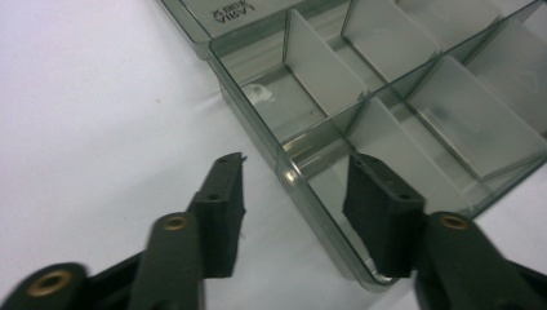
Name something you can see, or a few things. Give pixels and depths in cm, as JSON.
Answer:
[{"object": "thin dividers", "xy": [323, 69], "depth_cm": 14.5}]

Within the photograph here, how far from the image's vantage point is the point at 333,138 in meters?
0.153

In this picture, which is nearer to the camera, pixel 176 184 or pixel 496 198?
pixel 496 198

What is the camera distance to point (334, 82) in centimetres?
14.2

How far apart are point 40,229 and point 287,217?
0.398 ft

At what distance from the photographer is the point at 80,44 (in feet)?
0.602

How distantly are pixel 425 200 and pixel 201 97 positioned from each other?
139mm

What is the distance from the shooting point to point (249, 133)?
161 mm

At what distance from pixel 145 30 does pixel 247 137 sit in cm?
10.9

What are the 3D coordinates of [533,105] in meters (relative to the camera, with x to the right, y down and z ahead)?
(0.148, -0.028, 0.158)

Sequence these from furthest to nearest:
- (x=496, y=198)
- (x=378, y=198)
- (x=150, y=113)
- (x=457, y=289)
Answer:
(x=150, y=113) > (x=496, y=198) > (x=378, y=198) > (x=457, y=289)

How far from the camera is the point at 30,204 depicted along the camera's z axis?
0.140m

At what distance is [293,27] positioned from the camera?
149 mm

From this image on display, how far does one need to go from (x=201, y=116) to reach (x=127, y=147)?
45 millimetres

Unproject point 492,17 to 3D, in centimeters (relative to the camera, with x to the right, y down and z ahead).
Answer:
(12.3, -7.8, 15.7)

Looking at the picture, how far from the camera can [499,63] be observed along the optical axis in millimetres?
162

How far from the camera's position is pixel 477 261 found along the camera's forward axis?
2.15 inches

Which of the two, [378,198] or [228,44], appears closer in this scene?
[378,198]
